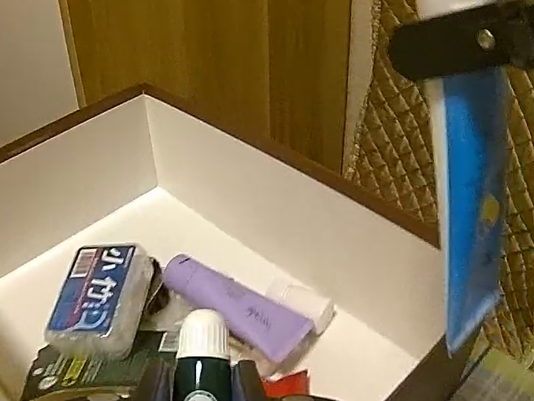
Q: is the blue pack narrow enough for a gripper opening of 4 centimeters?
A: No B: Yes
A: A
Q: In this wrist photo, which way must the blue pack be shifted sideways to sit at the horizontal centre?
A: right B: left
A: A
